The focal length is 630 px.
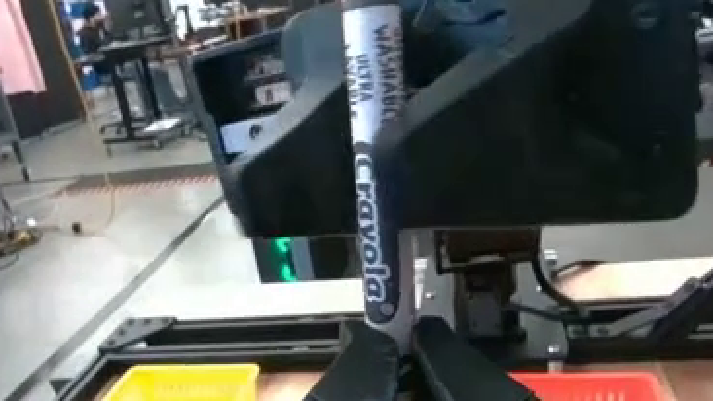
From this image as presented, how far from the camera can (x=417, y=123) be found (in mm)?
94

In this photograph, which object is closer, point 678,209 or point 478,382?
point 478,382

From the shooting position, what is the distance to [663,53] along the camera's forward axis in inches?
4.80

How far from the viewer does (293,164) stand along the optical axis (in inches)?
4.20

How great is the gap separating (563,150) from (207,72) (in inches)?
4.78

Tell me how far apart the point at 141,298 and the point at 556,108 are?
9.838ft

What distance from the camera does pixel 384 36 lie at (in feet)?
0.308

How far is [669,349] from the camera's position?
502mm

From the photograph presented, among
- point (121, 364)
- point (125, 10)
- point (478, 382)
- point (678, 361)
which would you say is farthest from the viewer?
point (125, 10)

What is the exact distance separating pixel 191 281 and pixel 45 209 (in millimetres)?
2110

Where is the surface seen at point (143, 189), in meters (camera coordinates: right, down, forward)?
(-1.588, -0.077, 4.675)

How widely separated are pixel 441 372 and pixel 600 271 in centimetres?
62.7

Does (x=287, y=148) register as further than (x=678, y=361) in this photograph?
No

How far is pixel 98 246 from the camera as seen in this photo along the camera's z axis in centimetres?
365.6

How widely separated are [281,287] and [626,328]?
382mm

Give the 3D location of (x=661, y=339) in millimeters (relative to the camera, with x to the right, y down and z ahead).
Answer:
(244, 112, 501)

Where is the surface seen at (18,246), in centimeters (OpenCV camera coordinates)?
(-207.7, 28.1, 380.8)

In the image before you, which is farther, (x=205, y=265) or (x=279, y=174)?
(x=205, y=265)

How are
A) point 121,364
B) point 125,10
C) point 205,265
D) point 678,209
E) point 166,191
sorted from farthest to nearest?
point 125,10, point 166,191, point 205,265, point 121,364, point 678,209

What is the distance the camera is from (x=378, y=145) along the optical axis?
9.0cm

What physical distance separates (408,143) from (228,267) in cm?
307.8

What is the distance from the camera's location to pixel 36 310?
9.575 feet

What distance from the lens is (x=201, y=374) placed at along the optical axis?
0.490 m
